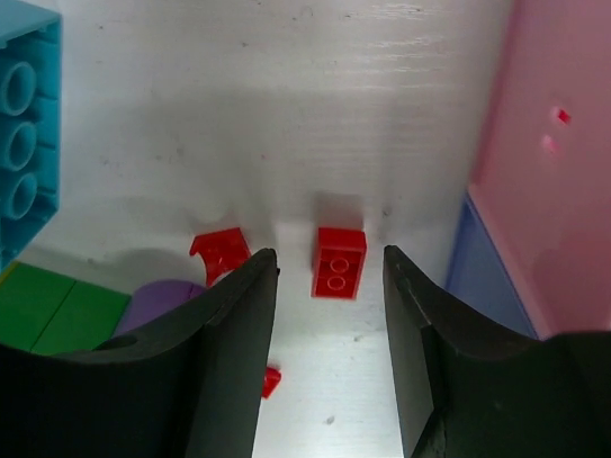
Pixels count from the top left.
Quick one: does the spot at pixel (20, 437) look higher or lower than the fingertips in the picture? lower
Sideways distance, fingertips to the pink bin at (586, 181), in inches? right: 2.0 in
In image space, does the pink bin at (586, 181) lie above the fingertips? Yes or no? yes
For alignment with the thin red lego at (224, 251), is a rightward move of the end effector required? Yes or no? no
